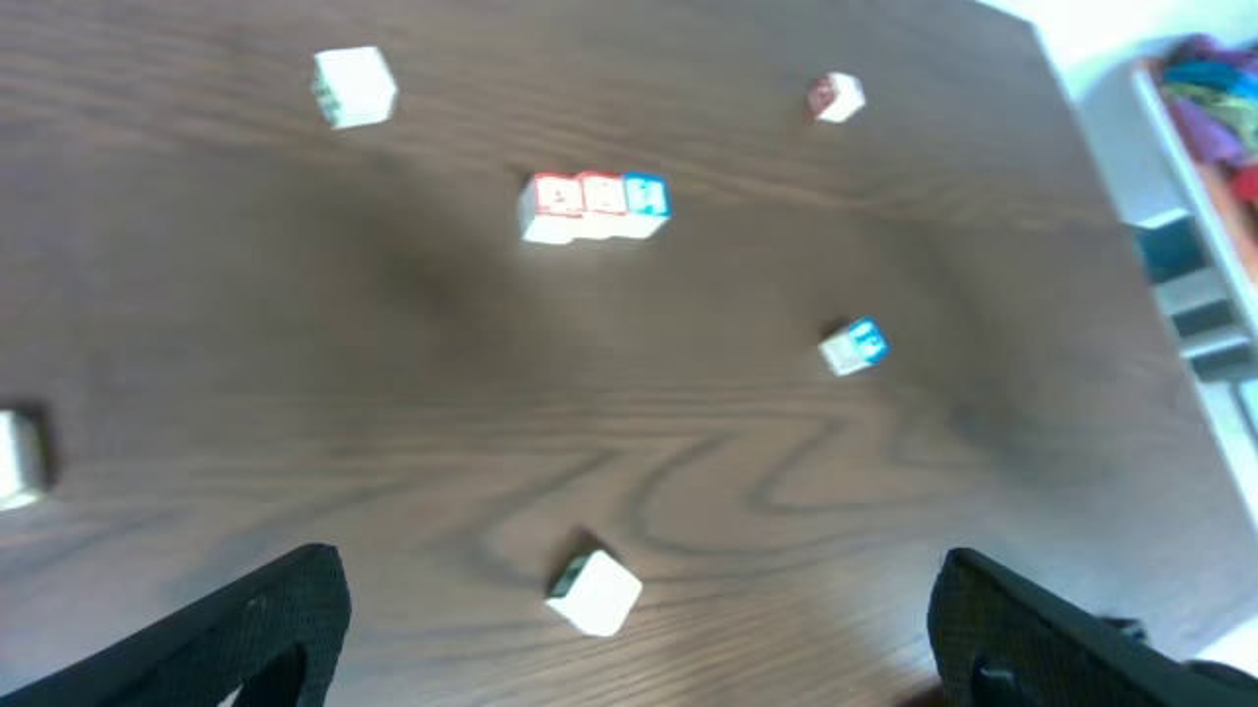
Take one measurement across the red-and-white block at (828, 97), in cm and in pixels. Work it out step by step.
Real size ~ 4.8 cm
Edges: (808, 97), (863, 97)
Apparent size = 863 - 808 = 55 px
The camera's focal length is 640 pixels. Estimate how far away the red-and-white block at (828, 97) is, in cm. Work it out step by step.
Depth = focal length * real size / apparent size = 640 * 4.8 / 55 = 55.9 cm
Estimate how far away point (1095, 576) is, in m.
0.564
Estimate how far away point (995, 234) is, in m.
0.667
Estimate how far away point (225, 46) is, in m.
0.345
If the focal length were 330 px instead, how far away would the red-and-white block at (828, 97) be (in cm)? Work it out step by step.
Depth = focal length * real size / apparent size = 330 * 4.8 / 55 = 28.8 cm
